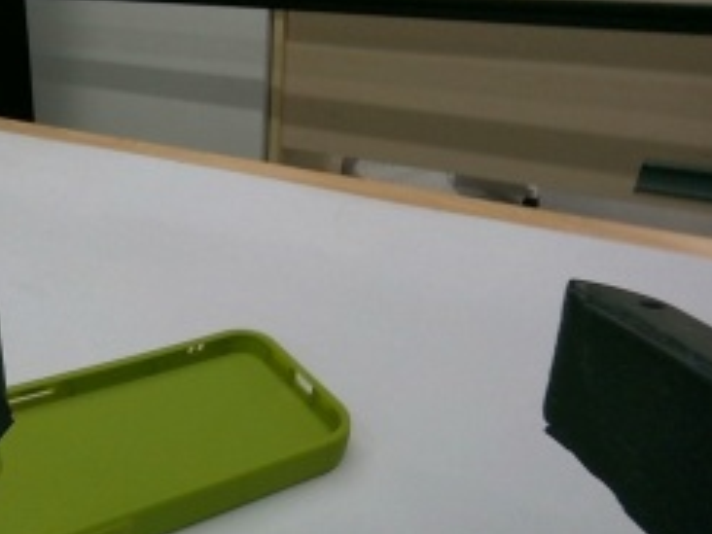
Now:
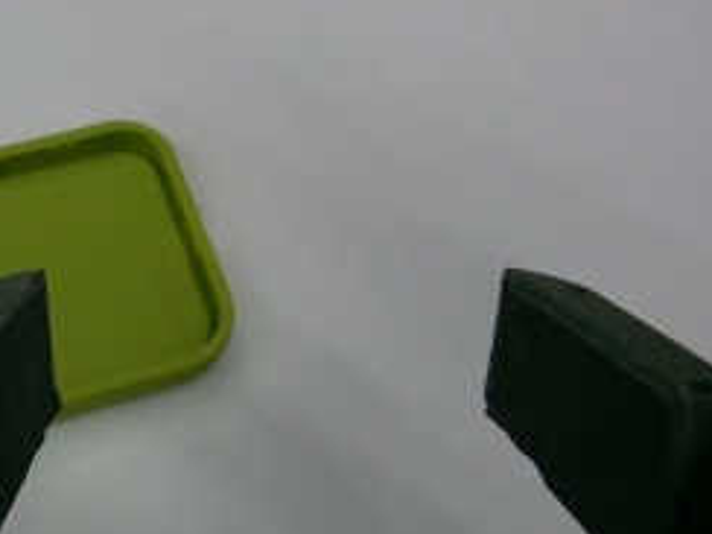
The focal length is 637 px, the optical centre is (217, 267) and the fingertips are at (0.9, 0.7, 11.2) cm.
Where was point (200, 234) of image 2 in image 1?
[308, 380]
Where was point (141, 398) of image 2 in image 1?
[290, 490]
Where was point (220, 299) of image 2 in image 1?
[336, 409]
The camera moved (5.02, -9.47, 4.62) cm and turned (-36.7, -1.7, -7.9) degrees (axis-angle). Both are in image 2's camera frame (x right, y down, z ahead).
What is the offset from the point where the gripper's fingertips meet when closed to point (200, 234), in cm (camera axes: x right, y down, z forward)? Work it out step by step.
In image 1: (308, 380)
Lens distortion: small
Corrected for the turn = (308, 380) rotated by (36.7, 1.7, 7.9) degrees = (350, -36)
Shift in y = -36 - 234 = -270 px
Pixels from centre = -36 - 267 = -303 px
Depth = (focal length · move down - pixels from centre · move ahead) / shift = (637 · (-9.47) - (-303) · 4.62) / (-270) = (-6032.39 - (-1399.86)) / (-270) = -4632.53 / (-270) = 17.2 cm
Right of the camera = (x - centre x) · depth / focal length = (200 - 217) · 17.2 / 637 = -0.5 cm
Down from the camera = (y - centre y) · depth / focal length = (234 - 267) · 17.2 / 637 = -0.9 cm
From the fingertips = (right, down, depth) - fingertips = (-0.5, -0.9, 17.2) - (0.9, 0.7, 11.2) = (-1.4, -1.6, 6.0) cm
Between the fingers? no
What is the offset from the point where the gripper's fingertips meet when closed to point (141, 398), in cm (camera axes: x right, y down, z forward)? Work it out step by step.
In image 1: (290, 490)
Lens distortion: small
Corrected for the turn = (290, 490) rotated by (36.7, 1.7, 7.9) degrees = (306, 78)
Shift in y = 78 - 398 = -320 px
Pixels from centre = 78 - 267 = -189 px
Depth = (focal length · move down - pixels from centre · move ahead) / shift = (637 · (-9.47) - (-189) · 4.62) / (-320) = (-6032.39 - (-873.18)) / (-320) = -5159.21 / (-320) = 16.1 cm
Right of the camera = (x - centre x) · depth / focal length = (141 - 217) · 16.1 / 637 = -1.9 cm
Down from the camera = (y - centre y) · depth / focal length = (398 - 267) · 16.1 / 637 = 3.3 cm
From the fingertips = (right, down, depth) - fingertips = (-1.9, 3.3, 16.1) - (0.9, 0.7, 11.2) = (-2.8, 2.6, 4.9) cm
Between the fingers? no
